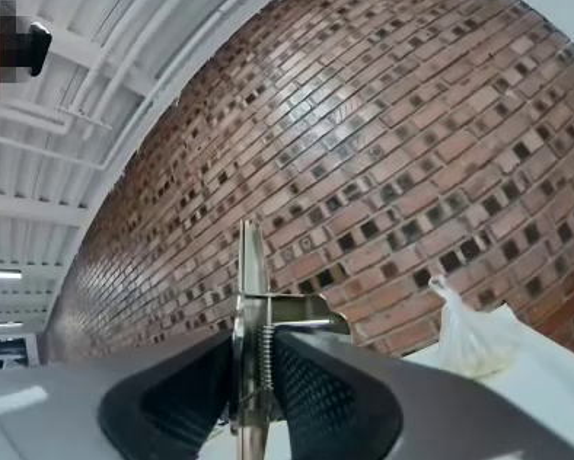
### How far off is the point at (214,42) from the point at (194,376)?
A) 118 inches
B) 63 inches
B) 63 inches

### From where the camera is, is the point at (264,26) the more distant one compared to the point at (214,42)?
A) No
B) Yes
A) No

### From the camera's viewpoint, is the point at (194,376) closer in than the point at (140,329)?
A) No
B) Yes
B) Yes

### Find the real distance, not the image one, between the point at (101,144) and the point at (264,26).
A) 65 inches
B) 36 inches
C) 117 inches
A) 65 inches

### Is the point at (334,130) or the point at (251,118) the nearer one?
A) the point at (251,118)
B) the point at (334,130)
B) the point at (334,130)

